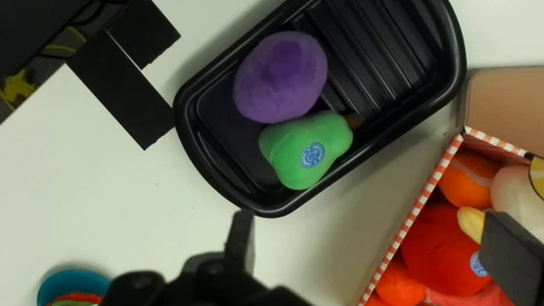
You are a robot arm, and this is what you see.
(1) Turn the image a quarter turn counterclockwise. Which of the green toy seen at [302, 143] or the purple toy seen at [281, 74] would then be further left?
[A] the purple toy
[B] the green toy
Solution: [A]
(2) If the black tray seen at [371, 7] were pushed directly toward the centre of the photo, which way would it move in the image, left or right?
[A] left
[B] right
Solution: [A]
